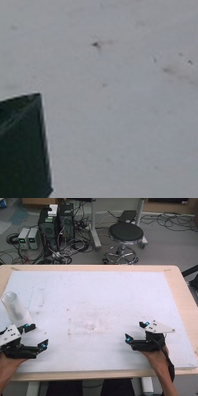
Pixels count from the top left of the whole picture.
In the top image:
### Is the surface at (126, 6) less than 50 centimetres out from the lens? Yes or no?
yes

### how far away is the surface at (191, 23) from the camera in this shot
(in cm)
28.1 centimetres

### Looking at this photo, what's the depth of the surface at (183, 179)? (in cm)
16.7 centimetres

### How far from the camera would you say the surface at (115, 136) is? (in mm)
192 millimetres

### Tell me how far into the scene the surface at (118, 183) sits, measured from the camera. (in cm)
16.8 centimetres

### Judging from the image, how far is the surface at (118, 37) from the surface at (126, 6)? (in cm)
4.7 centimetres

